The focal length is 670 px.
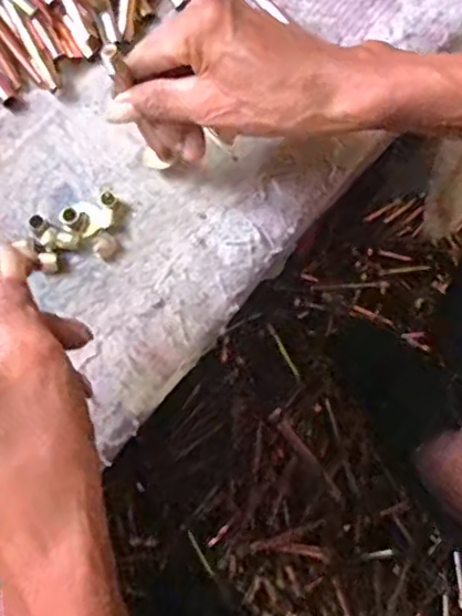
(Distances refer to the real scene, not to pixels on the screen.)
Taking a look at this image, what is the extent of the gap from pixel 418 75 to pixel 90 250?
22.4cm

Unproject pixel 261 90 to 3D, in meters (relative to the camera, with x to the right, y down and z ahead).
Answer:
(0.015, -0.112, 0.330)

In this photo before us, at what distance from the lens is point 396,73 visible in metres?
0.321

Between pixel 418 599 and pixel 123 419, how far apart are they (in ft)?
1.637

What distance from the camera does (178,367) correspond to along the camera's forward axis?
0.407m

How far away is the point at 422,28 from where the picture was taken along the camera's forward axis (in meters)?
0.459

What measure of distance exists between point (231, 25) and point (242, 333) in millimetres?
491

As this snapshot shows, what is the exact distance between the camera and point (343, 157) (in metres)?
0.429

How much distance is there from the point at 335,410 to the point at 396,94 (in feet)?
1.653

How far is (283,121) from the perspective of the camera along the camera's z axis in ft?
1.103

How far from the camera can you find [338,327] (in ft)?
2.723

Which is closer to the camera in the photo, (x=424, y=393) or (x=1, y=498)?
(x=1, y=498)

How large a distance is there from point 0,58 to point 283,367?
46.1 cm

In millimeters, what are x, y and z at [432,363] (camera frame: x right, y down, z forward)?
(245, 63, 828)

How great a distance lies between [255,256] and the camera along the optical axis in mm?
421

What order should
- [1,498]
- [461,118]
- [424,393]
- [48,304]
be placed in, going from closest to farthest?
[1,498] < [461,118] < [48,304] < [424,393]

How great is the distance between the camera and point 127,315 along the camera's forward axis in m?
0.412

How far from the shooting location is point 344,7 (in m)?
0.472

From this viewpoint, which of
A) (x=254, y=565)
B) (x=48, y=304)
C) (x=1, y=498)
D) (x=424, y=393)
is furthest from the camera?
(x=424, y=393)

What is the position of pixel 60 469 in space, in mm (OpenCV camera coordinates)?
(-63, 58, 257)

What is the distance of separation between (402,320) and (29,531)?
2.185ft

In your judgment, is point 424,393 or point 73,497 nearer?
point 73,497

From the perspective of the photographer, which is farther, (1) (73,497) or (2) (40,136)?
(2) (40,136)
